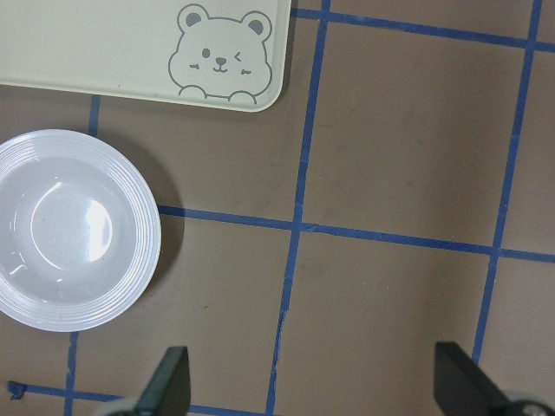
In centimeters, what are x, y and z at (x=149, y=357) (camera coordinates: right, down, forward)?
(-15.6, 18.0, 48.6)

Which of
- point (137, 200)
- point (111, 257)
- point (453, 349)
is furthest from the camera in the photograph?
point (111, 257)

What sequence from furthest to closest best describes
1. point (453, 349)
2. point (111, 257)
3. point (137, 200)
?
point (111, 257)
point (137, 200)
point (453, 349)

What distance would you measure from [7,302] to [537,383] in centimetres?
63.1

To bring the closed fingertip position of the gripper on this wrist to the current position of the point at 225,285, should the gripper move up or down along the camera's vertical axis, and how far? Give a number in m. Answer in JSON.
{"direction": "down", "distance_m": 0.034}

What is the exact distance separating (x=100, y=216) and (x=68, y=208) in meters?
0.037

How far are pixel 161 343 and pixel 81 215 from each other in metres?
0.178

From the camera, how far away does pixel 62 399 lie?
1.610 feet

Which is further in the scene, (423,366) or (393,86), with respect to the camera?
(423,366)

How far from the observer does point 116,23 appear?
1.463 ft

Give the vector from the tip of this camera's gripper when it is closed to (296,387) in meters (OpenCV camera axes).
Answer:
(0.009, 0.161, 0.330)

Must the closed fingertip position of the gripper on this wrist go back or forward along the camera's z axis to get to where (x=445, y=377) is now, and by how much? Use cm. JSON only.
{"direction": "back", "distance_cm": 2.4}

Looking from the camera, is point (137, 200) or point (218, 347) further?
point (218, 347)

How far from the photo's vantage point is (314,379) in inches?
19.27

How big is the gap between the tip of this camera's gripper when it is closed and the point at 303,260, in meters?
0.315

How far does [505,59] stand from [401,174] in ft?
0.566

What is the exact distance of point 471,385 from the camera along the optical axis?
0.117 meters

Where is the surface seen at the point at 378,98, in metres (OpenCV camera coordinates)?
(0.112, -0.124, 0.457)

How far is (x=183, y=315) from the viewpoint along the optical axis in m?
0.481

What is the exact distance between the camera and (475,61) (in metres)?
0.454

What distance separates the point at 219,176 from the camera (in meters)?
0.465

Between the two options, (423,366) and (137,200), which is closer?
(137,200)

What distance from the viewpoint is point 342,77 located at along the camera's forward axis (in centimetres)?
45.5

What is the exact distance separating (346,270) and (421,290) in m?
0.093

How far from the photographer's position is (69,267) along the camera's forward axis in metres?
0.468

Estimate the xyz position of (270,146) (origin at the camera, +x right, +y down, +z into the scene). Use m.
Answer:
(-0.010, -0.071, 0.462)

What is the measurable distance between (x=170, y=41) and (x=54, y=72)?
136mm
